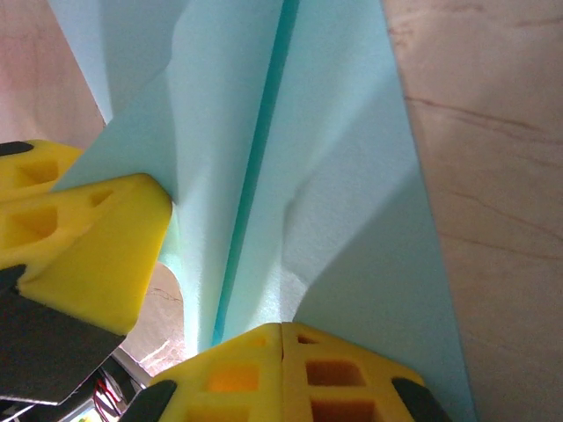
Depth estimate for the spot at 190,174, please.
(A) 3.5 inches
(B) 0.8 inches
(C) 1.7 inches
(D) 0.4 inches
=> A
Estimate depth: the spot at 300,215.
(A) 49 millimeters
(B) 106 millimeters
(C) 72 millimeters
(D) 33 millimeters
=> C
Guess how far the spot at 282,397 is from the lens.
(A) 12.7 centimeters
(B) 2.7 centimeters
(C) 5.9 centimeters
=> C
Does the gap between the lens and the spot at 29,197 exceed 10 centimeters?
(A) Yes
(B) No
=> B
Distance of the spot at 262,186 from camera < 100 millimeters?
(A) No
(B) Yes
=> B
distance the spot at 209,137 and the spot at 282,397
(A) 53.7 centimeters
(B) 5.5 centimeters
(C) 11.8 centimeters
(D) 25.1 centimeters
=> B
